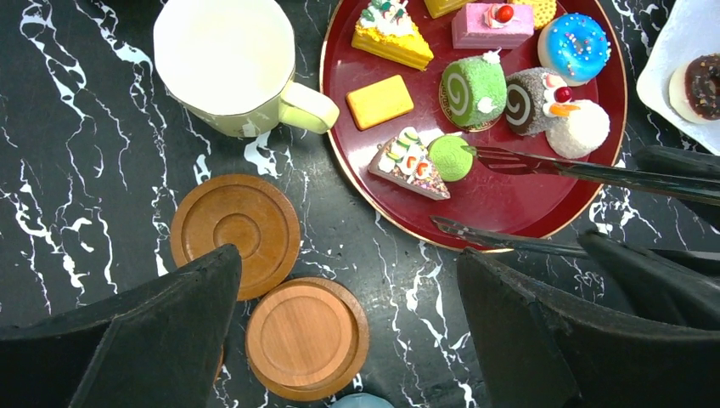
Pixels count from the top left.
Suppose the planner flips the frame vertically. Which side, right or left, holds the blue doughnut?
=> Right
Between the claim that the yellow cake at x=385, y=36 is further left than the blue doughnut and the claim that the blue doughnut is further left than the yellow cake, which is mistaken, the first claim or the second claim?
=> The second claim
